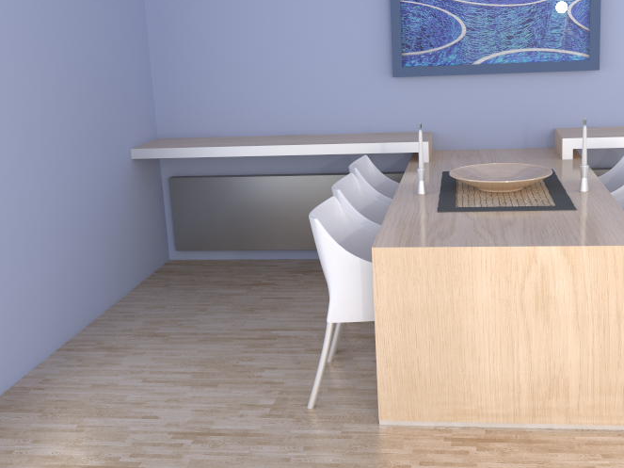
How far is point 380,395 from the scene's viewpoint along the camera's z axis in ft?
10.6

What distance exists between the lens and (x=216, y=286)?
16.9ft

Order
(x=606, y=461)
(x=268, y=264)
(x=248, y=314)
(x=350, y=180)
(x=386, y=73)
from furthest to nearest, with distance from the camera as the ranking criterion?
(x=268, y=264), (x=386, y=73), (x=248, y=314), (x=350, y=180), (x=606, y=461)

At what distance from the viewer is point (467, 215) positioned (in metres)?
3.51

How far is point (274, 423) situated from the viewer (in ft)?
11.0

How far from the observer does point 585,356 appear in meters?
3.05

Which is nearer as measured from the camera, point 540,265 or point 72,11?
point 540,265

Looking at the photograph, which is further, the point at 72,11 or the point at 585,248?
the point at 72,11

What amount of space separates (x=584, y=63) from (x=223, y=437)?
3.15 metres

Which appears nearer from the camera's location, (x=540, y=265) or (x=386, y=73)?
(x=540, y=265)

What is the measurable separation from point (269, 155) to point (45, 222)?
174 cm

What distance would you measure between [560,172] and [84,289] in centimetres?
262

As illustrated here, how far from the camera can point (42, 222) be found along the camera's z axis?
4.15 m

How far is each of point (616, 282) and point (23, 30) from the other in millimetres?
2884

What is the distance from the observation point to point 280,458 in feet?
10.1

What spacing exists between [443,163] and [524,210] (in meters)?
1.32

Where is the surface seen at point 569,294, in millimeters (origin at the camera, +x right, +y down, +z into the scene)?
(940, 220, 3001)

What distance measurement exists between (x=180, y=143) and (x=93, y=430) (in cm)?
235

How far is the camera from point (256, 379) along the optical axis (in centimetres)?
378

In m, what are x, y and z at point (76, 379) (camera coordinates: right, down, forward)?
(-1.07, 0.67, 3.90)

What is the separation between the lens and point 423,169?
3951 mm

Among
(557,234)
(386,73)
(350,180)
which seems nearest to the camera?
(557,234)

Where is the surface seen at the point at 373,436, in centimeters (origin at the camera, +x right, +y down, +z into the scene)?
(23, 77, 319)
